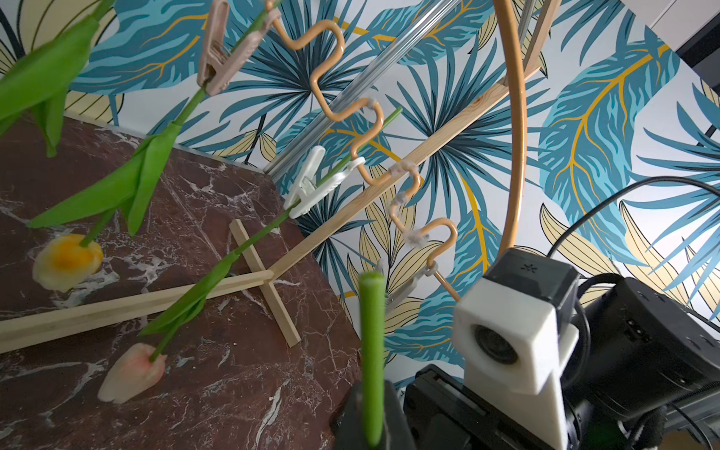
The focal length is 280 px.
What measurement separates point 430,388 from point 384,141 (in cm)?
73.5

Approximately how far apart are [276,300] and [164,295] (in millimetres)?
224

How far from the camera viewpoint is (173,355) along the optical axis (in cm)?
38.4

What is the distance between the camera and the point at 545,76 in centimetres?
67.0

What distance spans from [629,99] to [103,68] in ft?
3.317

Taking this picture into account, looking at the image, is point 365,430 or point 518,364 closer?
point 365,430

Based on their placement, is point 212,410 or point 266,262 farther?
point 266,262

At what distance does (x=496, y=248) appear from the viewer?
705mm

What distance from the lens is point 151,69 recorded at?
0.516 metres

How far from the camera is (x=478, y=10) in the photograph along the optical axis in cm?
73.6

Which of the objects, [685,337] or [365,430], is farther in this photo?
[685,337]

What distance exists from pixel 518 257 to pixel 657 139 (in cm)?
75.6

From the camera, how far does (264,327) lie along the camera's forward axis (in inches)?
21.17

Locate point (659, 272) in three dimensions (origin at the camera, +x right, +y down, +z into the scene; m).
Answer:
(0.649, 0.097, 0.586)

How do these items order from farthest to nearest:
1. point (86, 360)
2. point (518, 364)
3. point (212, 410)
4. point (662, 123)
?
1. point (662, 123)
2. point (212, 410)
3. point (86, 360)
4. point (518, 364)

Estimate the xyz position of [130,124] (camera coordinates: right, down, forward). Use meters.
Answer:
(-0.441, -0.181, 0.571)

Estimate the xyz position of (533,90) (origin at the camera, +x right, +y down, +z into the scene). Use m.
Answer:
(0.423, -0.305, 0.679)

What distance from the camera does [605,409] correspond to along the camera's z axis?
0.164 m

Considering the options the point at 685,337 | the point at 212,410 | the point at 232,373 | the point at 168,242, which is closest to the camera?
the point at 685,337

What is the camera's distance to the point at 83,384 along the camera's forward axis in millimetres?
300

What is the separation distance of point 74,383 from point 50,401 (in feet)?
0.067

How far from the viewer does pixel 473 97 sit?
0.734 metres

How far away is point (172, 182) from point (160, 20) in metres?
0.248
